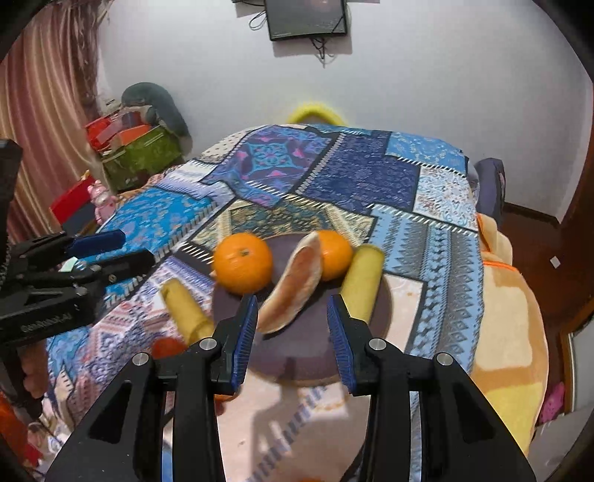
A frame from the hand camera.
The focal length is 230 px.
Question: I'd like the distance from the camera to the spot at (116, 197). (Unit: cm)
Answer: About 78.8cm.

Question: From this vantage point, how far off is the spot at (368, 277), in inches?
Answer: About 8.5in.

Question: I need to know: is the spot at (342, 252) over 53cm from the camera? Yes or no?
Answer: No.

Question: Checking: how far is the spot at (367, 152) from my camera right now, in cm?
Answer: About 46.3cm.

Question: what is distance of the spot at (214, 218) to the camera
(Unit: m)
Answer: About 0.370m.

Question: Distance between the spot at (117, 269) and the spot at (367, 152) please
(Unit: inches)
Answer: About 19.7in.

